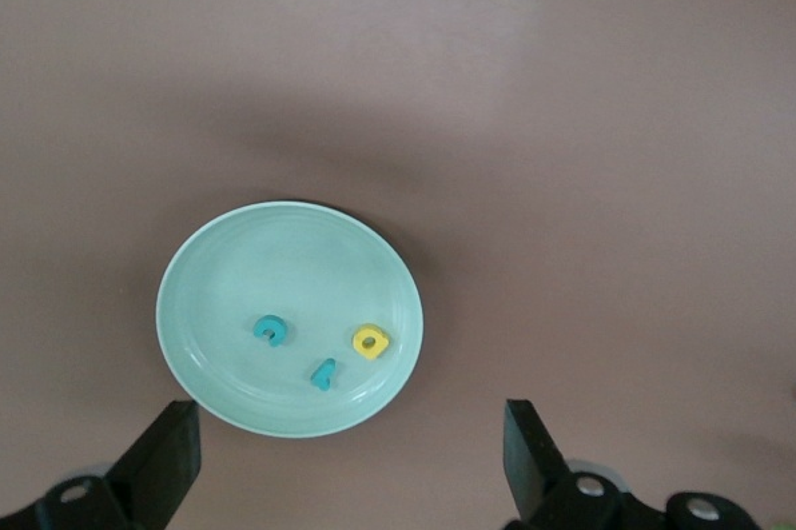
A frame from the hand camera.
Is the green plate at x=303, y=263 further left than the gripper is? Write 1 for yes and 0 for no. 1
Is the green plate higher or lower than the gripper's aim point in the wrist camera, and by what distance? up 0.5cm
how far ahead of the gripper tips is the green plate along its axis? about 23.1cm
